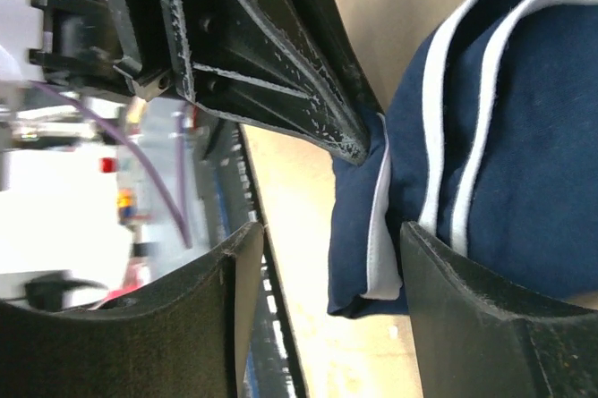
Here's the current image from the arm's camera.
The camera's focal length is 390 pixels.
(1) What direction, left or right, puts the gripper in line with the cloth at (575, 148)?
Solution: Right.
